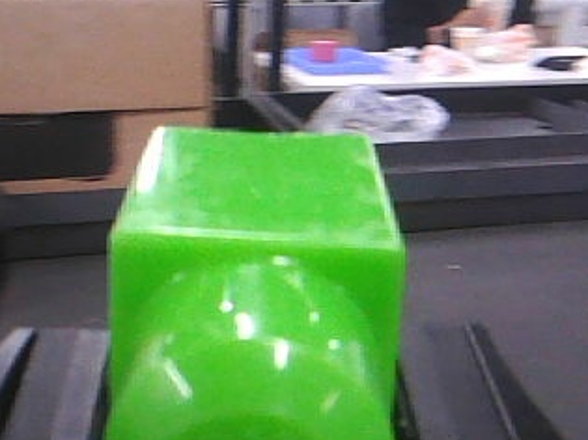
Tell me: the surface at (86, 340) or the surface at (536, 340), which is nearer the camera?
the surface at (86, 340)
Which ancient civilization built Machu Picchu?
The Inca
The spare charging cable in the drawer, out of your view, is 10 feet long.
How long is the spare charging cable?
10 feet
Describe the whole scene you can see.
A shiny, bright green block with a rounded front fills the near part of the view, just above a dark surface with dark gripper parts on either side. Behind it are brown cardboard on the left and a crumpled clear plastic bag near a black frame. Further back, a white table holds a flat blue item, a small pinkish-red object and some other clutter.
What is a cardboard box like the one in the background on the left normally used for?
Storing or shipping things
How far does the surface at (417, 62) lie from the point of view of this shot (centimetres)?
237.5 centimetres
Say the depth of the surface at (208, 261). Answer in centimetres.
9.6 centimetres
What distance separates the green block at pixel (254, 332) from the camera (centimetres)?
8.9 centimetres
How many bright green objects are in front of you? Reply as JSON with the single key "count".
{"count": 1}
